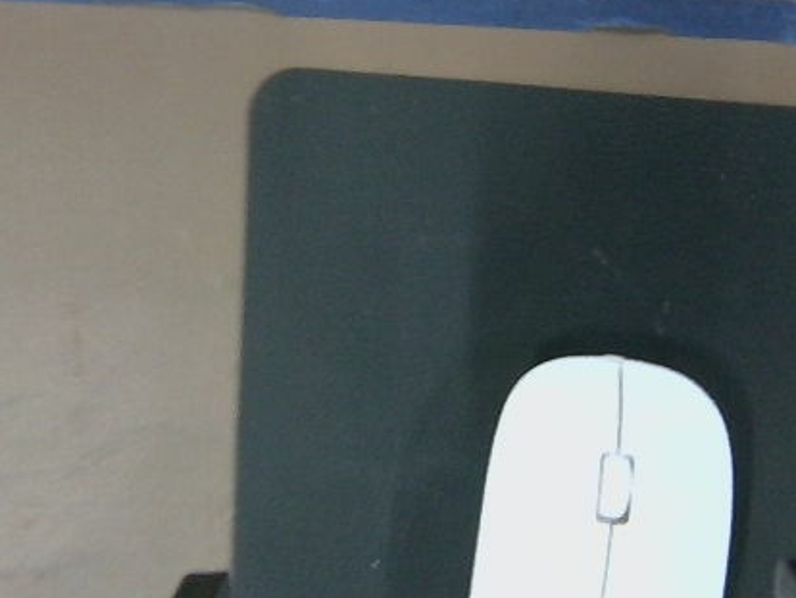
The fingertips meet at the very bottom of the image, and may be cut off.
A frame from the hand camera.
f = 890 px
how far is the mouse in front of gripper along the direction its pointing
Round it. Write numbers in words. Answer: Four centimetres.
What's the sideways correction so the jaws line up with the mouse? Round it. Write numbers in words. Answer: Three centimetres to the right.
